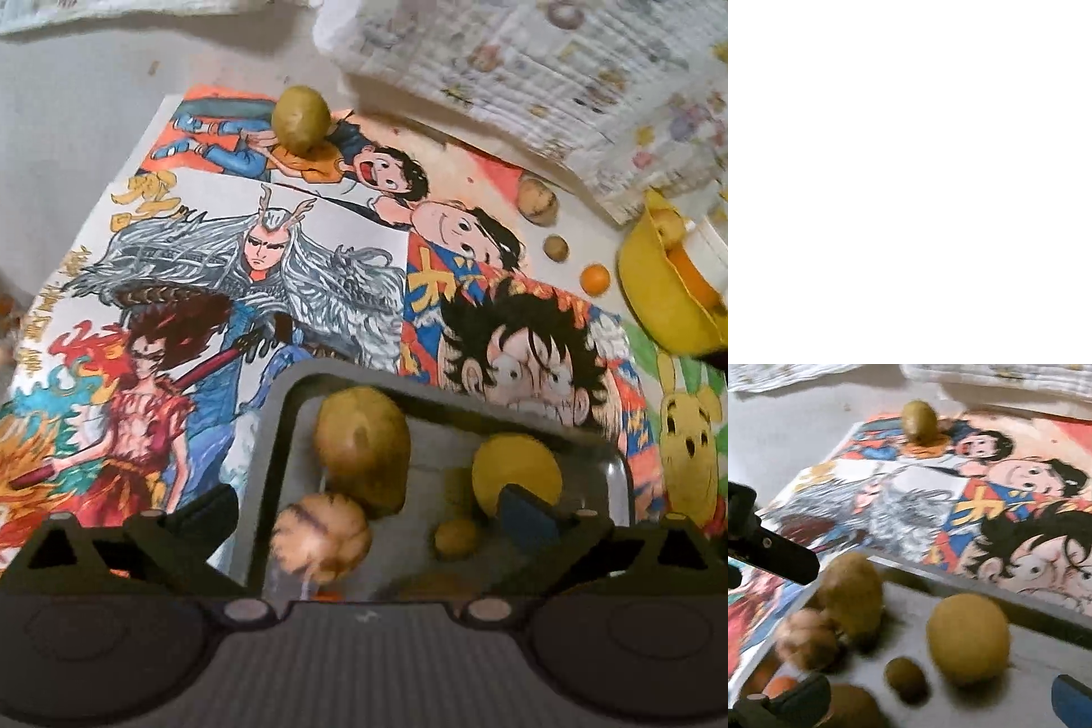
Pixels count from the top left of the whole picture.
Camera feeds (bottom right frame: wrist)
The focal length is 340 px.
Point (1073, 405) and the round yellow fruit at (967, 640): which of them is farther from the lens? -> Point (1073, 405)
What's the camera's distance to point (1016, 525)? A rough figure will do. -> 325 millimetres
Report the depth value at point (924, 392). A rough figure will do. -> 504 millimetres
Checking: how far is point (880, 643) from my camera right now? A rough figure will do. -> 264 millimetres
